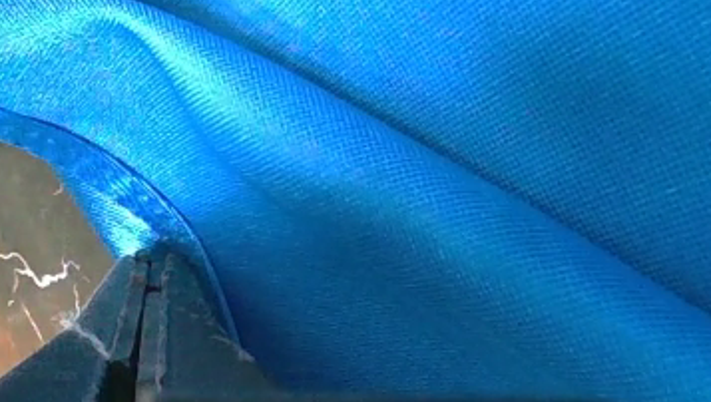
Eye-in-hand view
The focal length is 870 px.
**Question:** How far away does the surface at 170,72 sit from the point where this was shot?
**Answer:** Estimated at 11.5cm.

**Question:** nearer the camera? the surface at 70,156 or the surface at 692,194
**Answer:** The surface at 692,194, by the look of it.

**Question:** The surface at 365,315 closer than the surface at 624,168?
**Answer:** No

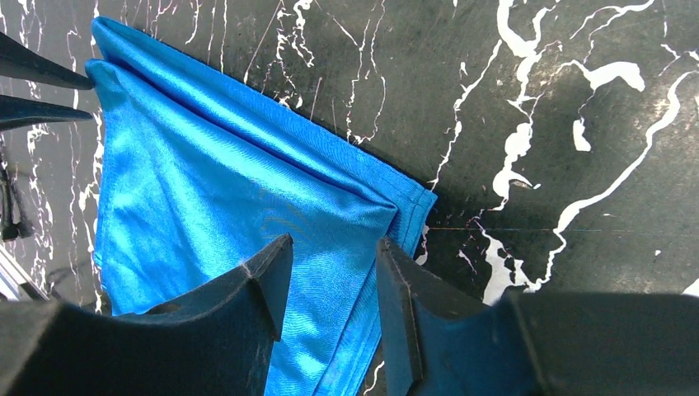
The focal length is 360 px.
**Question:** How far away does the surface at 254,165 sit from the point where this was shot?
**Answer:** Estimated at 19.6cm.

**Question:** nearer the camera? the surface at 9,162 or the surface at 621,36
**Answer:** The surface at 621,36, by the look of it.

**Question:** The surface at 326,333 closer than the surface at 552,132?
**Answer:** No

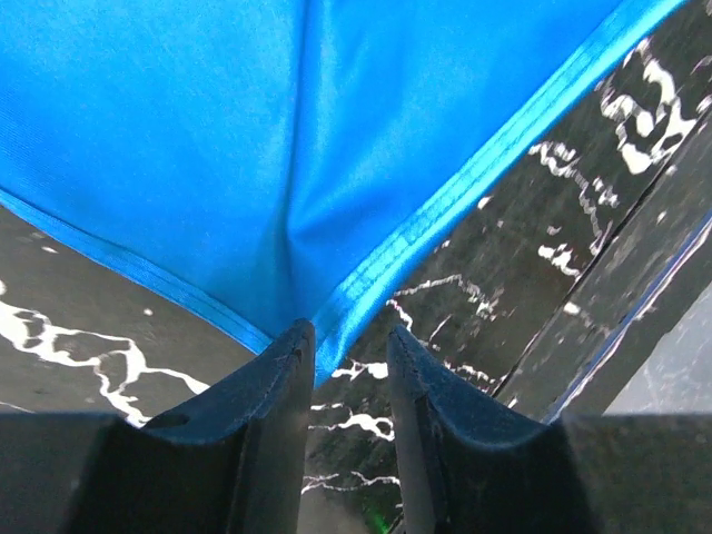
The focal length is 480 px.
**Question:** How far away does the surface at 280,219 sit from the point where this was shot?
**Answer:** Estimated at 18.2cm.

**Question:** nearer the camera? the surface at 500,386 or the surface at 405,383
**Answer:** The surface at 405,383, by the look of it.

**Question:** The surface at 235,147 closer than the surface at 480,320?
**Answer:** Yes

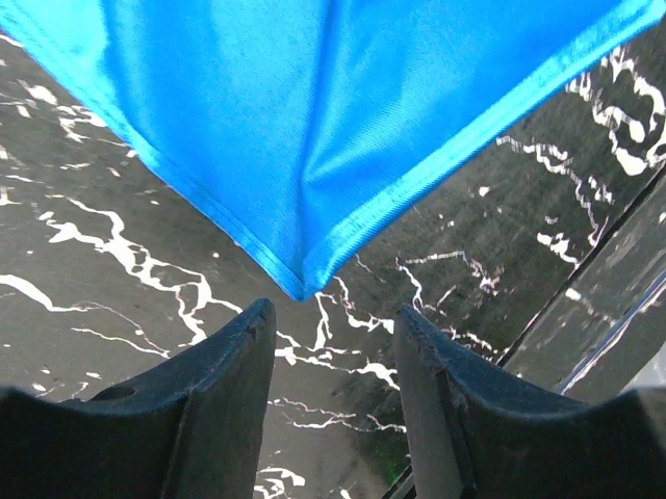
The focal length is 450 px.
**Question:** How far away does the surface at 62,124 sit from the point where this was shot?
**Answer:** Estimated at 19.5cm.

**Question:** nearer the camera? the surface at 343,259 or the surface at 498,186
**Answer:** The surface at 343,259, by the look of it.

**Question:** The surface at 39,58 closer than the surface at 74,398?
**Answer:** Yes

